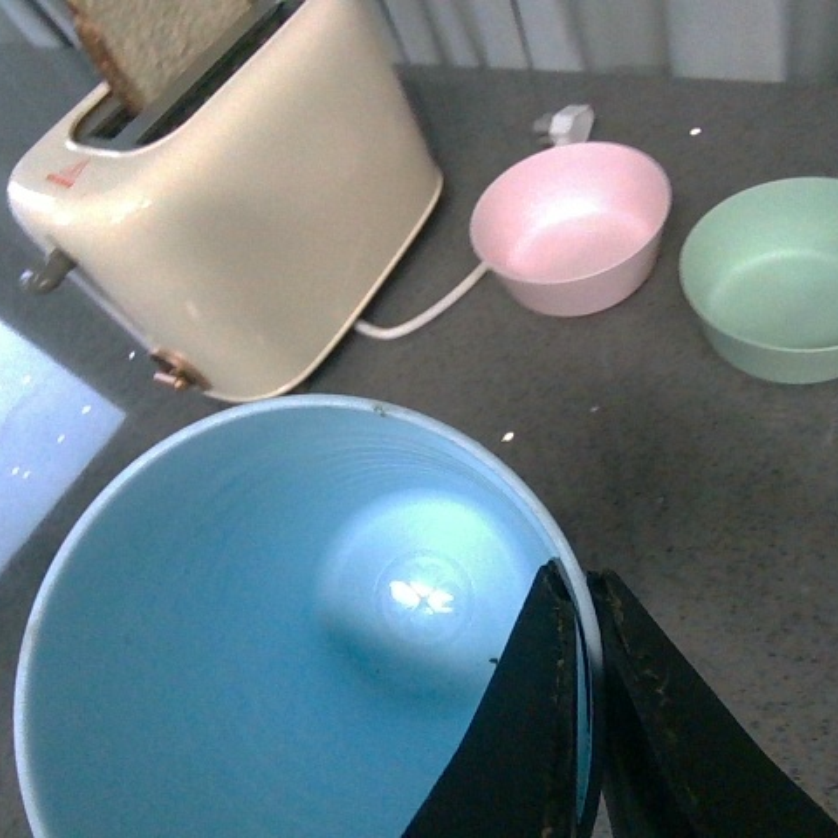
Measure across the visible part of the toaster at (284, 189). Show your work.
Real size ≈ 22.1 cm
Endpoints: (89, 292), (415, 120)
Apparent size = √((415 − 89)² + (292 − 120)²) = 369 px
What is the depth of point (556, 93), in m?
0.546
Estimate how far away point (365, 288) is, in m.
0.445
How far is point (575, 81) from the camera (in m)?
0.549
